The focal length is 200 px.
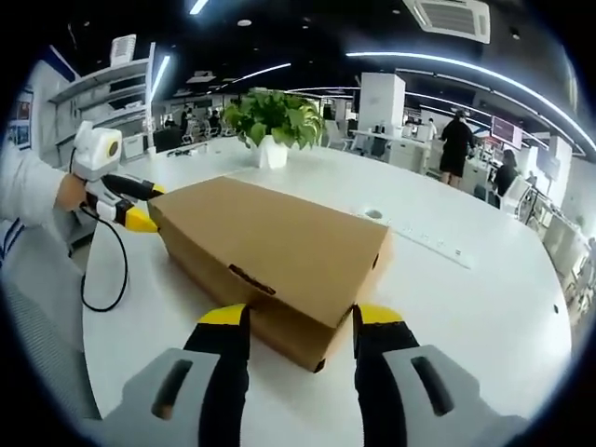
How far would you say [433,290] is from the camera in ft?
0.75

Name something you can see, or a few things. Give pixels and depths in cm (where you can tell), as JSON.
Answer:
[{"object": "box", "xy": [278, 247], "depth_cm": 15.5}, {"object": "black cable", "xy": [126, 277]}, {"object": "plant", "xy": [275, 121], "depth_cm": 57.9}]

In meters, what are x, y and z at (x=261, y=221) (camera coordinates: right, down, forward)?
(-0.038, 0.001, 0.193)

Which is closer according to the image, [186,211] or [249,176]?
[186,211]

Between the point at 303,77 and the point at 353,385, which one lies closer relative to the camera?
the point at 353,385

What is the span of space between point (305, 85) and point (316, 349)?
661.3 cm

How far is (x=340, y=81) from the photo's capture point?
4745mm

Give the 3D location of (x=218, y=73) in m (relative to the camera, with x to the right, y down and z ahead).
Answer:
(-2.487, -4.529, 4.396)

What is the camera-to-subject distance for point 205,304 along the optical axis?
0.688 ft

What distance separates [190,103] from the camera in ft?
16.71

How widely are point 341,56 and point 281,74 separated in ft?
7.18

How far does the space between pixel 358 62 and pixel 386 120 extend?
175.0 cm

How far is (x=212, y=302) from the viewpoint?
0.21 m

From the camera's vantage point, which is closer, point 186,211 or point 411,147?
point 186,211

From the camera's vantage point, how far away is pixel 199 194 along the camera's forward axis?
25.2 centimetres

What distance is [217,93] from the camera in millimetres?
5460

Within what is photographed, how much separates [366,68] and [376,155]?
8.434 feet

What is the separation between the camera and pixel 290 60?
12.808 feet
